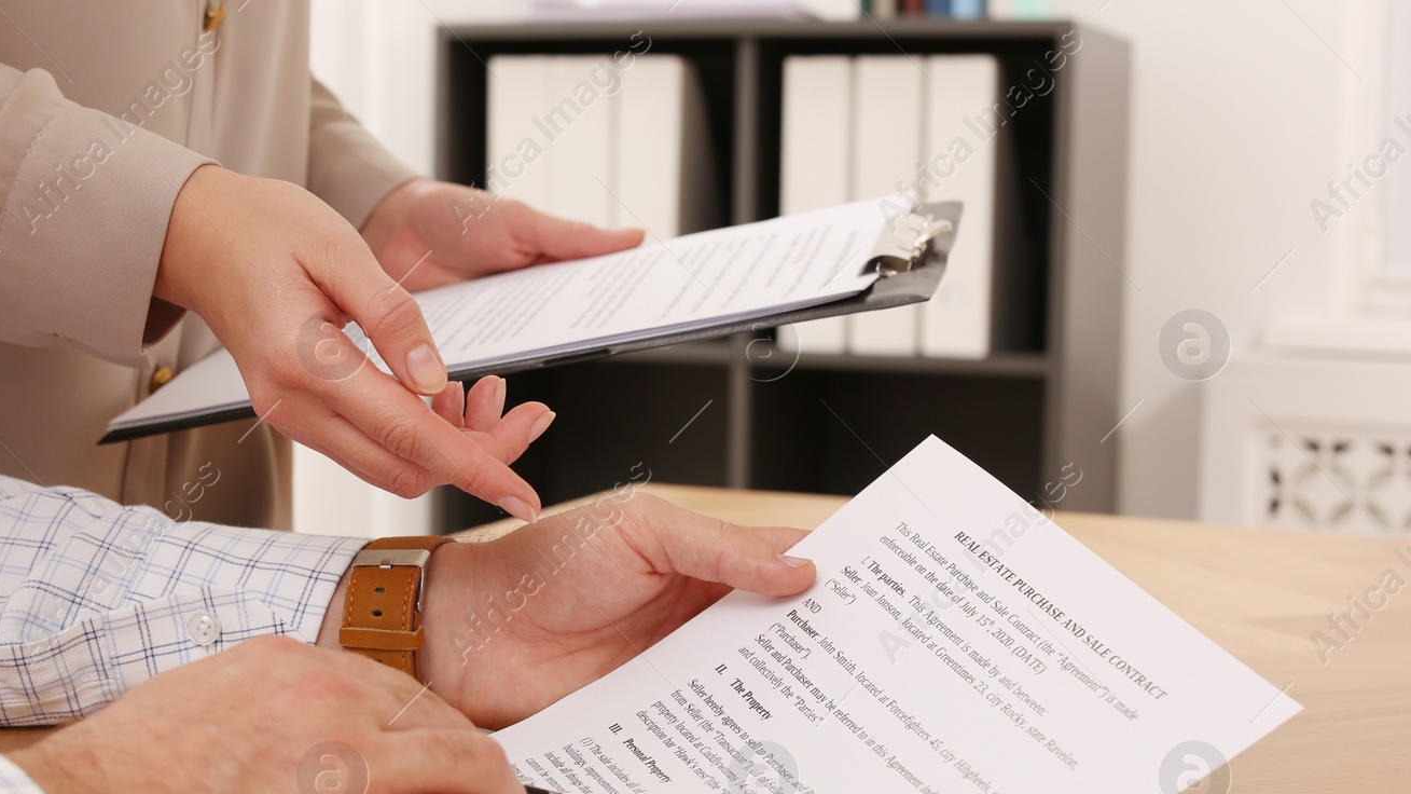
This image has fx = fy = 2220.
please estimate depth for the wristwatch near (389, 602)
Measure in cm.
66.3 cm or so.
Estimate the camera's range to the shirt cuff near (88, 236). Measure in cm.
The shirt cuff near (88, 236) sits about 65.9 cm away.
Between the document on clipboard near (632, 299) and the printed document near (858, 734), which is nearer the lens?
It looks like the printed document is nearer.
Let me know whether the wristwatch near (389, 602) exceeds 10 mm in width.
Yes
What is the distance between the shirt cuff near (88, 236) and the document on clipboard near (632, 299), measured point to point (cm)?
It comes to 16.8 cm.
